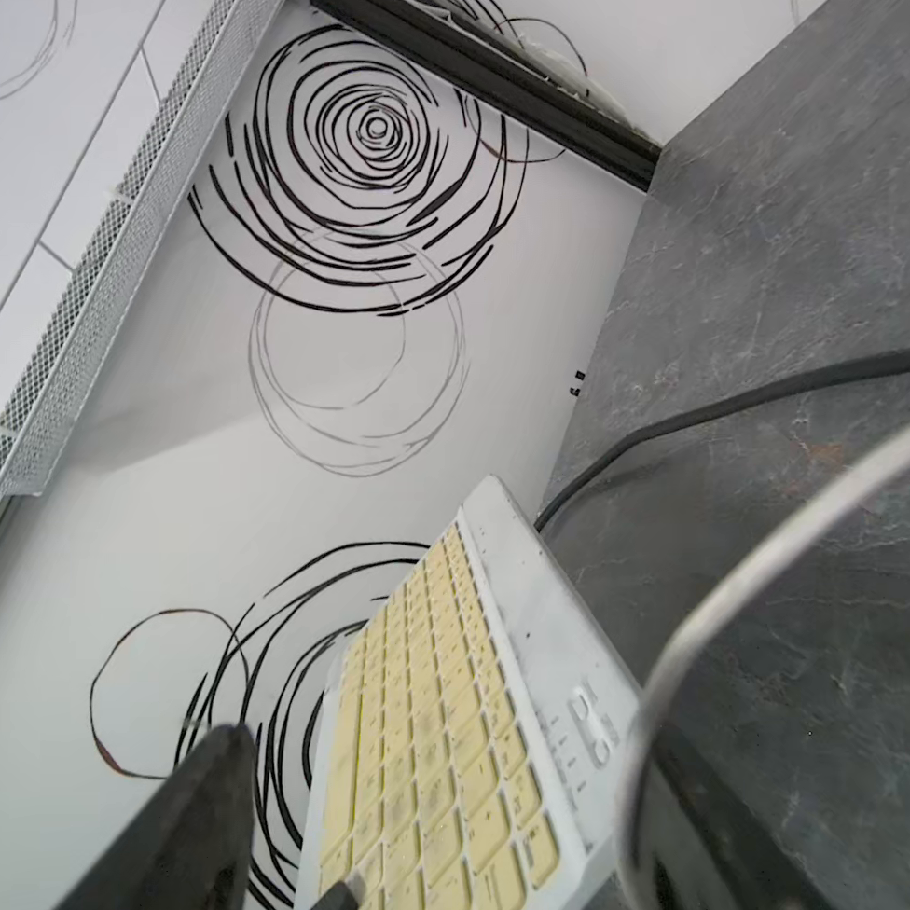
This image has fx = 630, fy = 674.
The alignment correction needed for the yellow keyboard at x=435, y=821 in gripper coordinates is 0.002 metres left and 0.100 metres down.
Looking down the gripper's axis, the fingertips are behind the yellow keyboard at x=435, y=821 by 0.050 metres.
